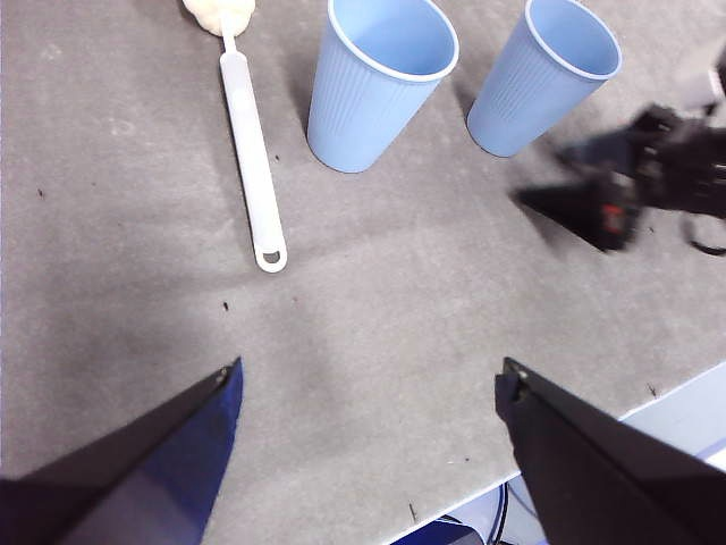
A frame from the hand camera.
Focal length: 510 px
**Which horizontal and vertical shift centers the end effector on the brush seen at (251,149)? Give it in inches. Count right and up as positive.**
(-3.1, 1.2)

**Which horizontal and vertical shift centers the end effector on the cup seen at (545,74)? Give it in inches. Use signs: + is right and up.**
(4.6, 3.0)

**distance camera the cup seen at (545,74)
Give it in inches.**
13.8

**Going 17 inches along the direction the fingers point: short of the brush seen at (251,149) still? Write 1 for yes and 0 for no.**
0

